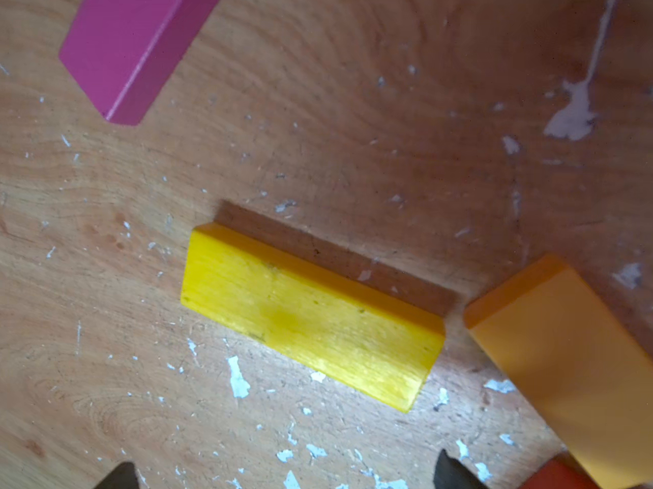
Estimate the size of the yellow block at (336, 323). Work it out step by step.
Actual size ~ 9.1 cm
Opposite edges: (188, 253), (430, 368)
Apparent size = sqrt((430 - 188)**2 + (368 - 253)**2) = 268 px
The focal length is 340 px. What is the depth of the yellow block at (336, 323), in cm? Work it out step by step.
Depth = focal length * actual size / apparent size = 340 * 9.1 / 268 = 11.5 cm
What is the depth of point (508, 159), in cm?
9.7
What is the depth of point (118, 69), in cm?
11.4
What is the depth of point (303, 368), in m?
0.14
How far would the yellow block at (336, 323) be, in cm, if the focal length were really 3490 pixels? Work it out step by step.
Depth = focal length * actual size / apparent size = 3490 * 9.1 / 268 = 118.5 cm
